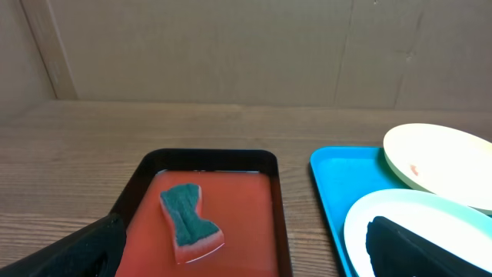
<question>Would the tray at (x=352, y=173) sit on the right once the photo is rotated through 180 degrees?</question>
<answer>no</answer>
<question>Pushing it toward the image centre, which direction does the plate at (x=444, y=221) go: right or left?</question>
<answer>left</answer>
